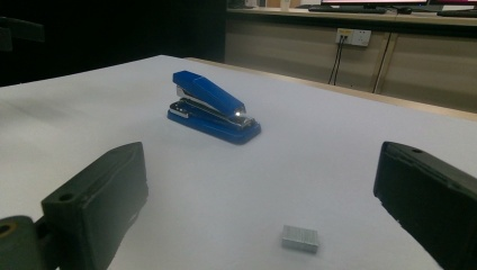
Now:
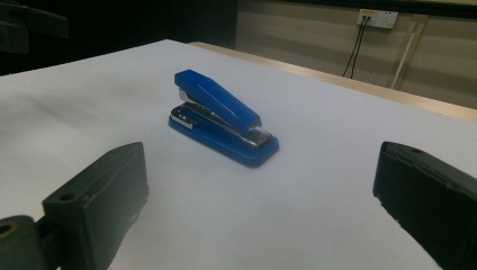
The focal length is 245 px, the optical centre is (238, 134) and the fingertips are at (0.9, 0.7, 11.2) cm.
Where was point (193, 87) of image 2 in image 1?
[189, 83]
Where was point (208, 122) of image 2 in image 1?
[201, 111]
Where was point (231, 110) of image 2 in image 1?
[220, 99]
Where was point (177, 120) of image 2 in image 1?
[174, 112]
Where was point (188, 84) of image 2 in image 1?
[184, 81]
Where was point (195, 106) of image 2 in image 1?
[190, 100]
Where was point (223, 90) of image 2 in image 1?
[214, 85]
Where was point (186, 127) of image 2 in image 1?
[182, 117]
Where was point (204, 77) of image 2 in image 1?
[197, 75]
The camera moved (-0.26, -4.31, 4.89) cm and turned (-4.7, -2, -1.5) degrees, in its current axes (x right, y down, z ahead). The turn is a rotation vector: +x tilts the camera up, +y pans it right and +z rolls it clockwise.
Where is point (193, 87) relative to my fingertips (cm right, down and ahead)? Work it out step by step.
In image 1: (189, 83)
Lens distortion: small
With the camera's turn undone = (189, 83) rotated by (4.7, 2, 1.5) degrees = (199, 61)
Parallax in y = 61 - 87 = -26 px
Pixels from centre = 61 - 134 = -73 px
Depth = (focal length * move down - pixels from centre * move ahead) / parallax = (245 * (-4.31) - (-73) * 4.89) / (-26) = (-1055.95 - (-356.97)) / (-26) = -698.98 / (-26) = 26.9 cm
Right of the camera = (x - centre x) * depth / focal length = (193 - 238) * 26.9 / 245 = -4.9 cm
Down from the camera = (y - centre y) * depth / focal length = (87 - 134) * 26.9 / 245 = -5.2 cm
Offset = (right, down, depth) - fingertips = (-4.9, -5.2, 26.9) - (0.9, 0.7, 11.2) = (-5.8, -5.9, 15.7) cm
Between the fingers? no
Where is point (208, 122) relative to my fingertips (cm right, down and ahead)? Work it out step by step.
In image 1: (201, 111)
Lens distortion: small
With the camera's turn undone = (201, 111) rotated by (4.7, 2, 1.5) degrees = (210, 90)
Parallax in y = 90 - 122 = -32 px
Pixels from centre = 90 - 134 = -44 px
Depth = (focal length * move down - pixels from centre * move ahead) / parallax = (245 * (-4.31) - (-44) * 4.89) / (-32) = (-1055.95 - (-215.16)) / (-32) = -840.79 / (-32) = 26.3 cm
Right of the camera = (x - centre x) * depth / focal length = (208 - 238) * 26.3 / 245 = -3.2 cm
Down from the camera = (y - centre y) * depth / focal length = (122 - 134) * 26.3 / 245 = -1.3 cm
Offset = (right, down, depth) - fingertips = (-3.2, -1.3, 26.3) - (0.9, 0.7, 11.2) = (-4.1, -2.0, 15.1) cm
Between the fingers? no
